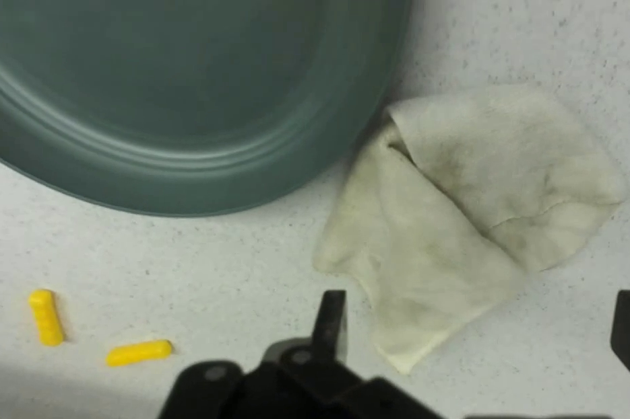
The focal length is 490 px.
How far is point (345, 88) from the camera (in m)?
0.258
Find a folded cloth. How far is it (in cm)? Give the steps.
Pixel: (447, 202)
Endpoints: (353, 278), (571, 113)
Span in pixels = sqrt((571 - 353)**2 + (278 - 113)**2) = 273 px
True span ~ 17.5 cm
Distance from the camera = focal length * true span / span in pixels = 490 * 17.5 / 273 = 31.4 cm
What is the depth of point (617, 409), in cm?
45.7
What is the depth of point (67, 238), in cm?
33.8
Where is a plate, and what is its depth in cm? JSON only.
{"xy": [171, 101], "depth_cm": 27.5}
